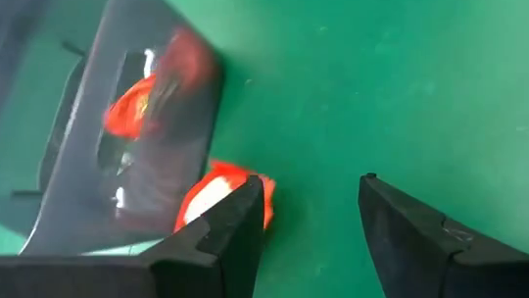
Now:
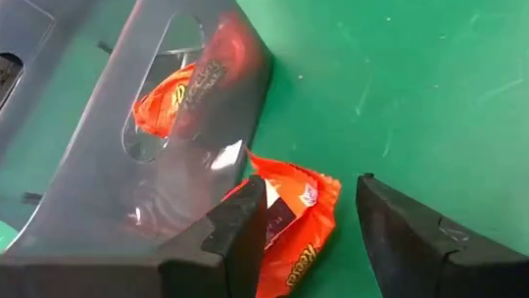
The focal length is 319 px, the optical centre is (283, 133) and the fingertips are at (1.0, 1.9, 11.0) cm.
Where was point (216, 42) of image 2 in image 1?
[170, 54]
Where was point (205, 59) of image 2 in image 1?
[163, 70]
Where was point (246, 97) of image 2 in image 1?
[202, 100]
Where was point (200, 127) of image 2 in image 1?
[164, 130]
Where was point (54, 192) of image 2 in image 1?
[51, 197]
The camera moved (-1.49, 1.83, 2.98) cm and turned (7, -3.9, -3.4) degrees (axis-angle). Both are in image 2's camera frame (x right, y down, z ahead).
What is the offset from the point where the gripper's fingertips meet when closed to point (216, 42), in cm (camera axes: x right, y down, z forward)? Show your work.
In image 1: (170, 54)
Lens distortion: small
Corrected for the turn = (170, 54) rotated by (-7, 3.9, 3.4) degrees = (200, 90)
Disparity in y = 90 - 42 = 48 px
Pixels from centre = 90 - 133 = -43 px
Depth = (focal length * move down - pixels from centre * move ahead) / disparity = (319 * 1.83 - (-43) * 2.98) / 48 = (583.77 - (-128.14)) / 48 = 711.91 / 48 = 14.8 cm
Right of the camera = (x - centre x) * depth / focal length = (216 - 283) * 14.8 / 319 = -3.1 cm
Down from the camera = (y - centre y) * depth / focal length = (42 - 133) * 14.8 / 319 = -4.2 cm
Offset = (right, down, depth) - fingertips = (-3.1, -4.2, 14.8) - (1.0, 1.9, 11.0) = (-4.1, -6.1, 3.8) cm
If I closed now, would that point be between the fingertips? no
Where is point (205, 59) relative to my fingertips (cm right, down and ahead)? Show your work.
In image 1: (163, 70)
Lens distortion: small
Corrected for the turn = (163, 70) rotated by (-7, 3.9, 3.4) degrees = (192, 105)
Disparity in y = 105 - 59 = 46 px
Pixels from centre = 105 - 133 = -28 px
Depth = (focal length * move down - pixels from centre * move ahead) / disparity = (319 * 1.83 - (-28) * 2.98) / 46 = (583.77 - (-83.44)) / 46 = 667.21 / 46 = 14.5 cm
Right of the camera = (x - centre x) * depth / focal length = (205 - 283) * 14.5 / 319 = -3.5 cm
Down from the camera = (y - centre y) * depth / focal length = (59 - 133) * 14.5 / 319 = -3.4 cm
Offset = (right, down, depth) - fingertips = (-3.5, -3.4, 14.5) - (1.0, 1.9, 11.0) = (-4.5, -5.3, 3.5) cm
If I closed now, would that point be between the fingertips? no
